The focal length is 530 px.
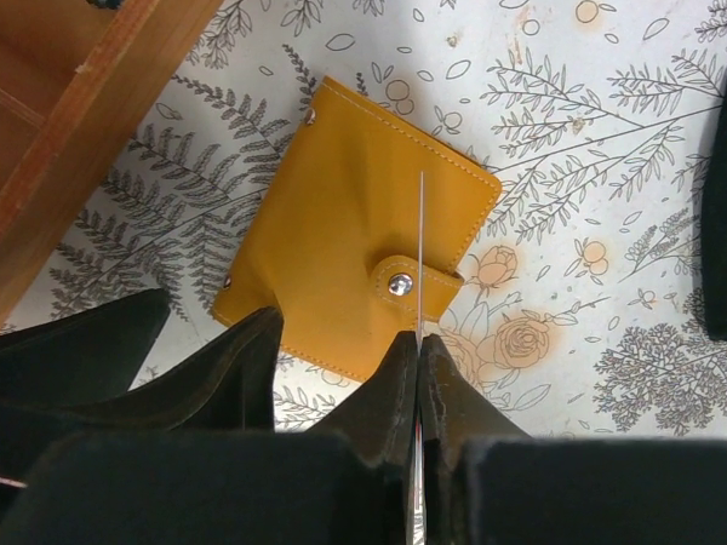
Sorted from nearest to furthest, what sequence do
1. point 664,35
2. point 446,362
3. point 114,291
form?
point 446,362, point 664,35, point 114,291

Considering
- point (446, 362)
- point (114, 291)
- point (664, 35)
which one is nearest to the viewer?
point (446, 362)

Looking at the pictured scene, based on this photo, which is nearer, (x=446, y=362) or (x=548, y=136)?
(x=446, y=362)

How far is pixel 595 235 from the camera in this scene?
220 mm

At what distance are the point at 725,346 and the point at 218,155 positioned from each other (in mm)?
249

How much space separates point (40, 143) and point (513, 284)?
0.578 ft

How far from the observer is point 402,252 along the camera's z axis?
20.7 centimetres

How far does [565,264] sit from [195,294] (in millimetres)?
159

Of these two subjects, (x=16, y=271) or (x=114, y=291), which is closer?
(x=16, y=271)

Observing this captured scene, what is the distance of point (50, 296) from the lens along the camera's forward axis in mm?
226

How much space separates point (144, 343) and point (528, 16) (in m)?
0.195

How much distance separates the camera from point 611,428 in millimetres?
252

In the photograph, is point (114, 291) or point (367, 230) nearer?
point (367, 230)

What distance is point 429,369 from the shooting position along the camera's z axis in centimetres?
11.2

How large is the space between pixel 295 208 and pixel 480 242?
78 millimetres

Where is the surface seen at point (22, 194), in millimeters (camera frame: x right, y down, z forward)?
(-99, -23, 165)

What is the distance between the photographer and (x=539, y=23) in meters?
0.194

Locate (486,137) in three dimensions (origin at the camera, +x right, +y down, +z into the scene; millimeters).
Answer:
(50, -54, 207)

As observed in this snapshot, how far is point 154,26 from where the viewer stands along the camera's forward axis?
6.19 inches

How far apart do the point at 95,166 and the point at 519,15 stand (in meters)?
0.164

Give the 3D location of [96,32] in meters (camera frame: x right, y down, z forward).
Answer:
(-0.092, -0.084, 0.195)

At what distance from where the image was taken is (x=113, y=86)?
16.2 cm

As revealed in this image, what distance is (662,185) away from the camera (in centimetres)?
21.4
